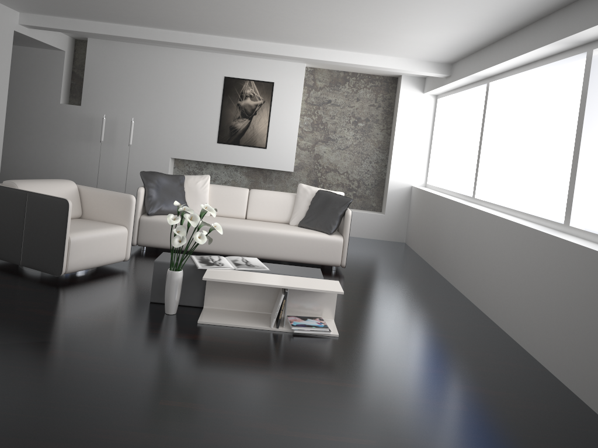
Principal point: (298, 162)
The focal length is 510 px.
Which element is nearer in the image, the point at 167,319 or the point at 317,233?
the point at 167,319

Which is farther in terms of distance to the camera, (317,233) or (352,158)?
(352,158)

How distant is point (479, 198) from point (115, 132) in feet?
17.1

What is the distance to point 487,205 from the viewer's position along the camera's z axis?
526cm

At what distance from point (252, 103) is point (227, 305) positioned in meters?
4.36

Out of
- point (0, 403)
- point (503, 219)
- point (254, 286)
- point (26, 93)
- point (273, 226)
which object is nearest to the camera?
point (0, 403)

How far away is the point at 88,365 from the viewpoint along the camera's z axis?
2.71m

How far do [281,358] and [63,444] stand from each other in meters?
1.34

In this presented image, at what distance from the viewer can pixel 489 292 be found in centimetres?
446

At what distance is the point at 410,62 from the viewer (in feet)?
20.9

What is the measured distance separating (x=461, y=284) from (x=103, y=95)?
222 inches

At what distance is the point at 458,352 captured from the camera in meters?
3.52

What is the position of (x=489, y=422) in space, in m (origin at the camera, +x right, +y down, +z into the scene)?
(0.96, 1.32, 2.61)

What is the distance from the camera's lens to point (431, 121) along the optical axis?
25.3 ft

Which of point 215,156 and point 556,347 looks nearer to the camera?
point 556,347

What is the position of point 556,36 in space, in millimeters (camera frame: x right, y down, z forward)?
(1903, -933, 3804)

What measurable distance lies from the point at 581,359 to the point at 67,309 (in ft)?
10.7

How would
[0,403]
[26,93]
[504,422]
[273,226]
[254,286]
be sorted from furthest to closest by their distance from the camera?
[26,93], [273,226], [254,286], [504,422], [0,403]

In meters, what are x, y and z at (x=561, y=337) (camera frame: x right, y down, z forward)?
(1.67, 1.12, 3.27)

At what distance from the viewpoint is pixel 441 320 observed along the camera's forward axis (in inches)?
164

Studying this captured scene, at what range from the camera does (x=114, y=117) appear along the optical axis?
7.67 m

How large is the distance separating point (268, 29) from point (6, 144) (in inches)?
185

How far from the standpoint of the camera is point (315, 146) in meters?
7.99
